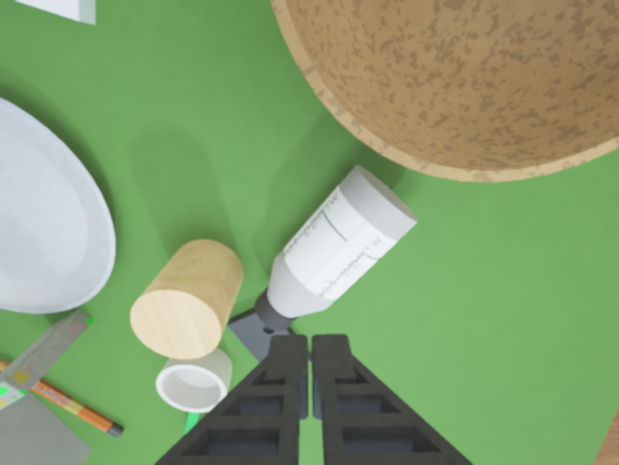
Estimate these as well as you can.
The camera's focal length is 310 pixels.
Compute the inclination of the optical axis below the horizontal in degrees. 64
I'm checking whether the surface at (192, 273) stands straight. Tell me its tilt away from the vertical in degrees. 0
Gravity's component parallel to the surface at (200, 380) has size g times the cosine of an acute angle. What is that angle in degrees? 90
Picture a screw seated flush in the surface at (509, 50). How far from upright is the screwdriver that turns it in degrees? 41
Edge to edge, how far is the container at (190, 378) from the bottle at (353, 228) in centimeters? 7.9
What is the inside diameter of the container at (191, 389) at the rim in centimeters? 4.9
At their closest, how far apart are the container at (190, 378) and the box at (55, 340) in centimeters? 6.7
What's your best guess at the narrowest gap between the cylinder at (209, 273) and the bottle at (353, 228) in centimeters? 1.4
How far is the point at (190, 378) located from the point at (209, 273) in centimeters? 14.5
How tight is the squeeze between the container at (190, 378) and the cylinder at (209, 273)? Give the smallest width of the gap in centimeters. 4.8
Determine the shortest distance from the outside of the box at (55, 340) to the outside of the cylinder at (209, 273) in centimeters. 8.9
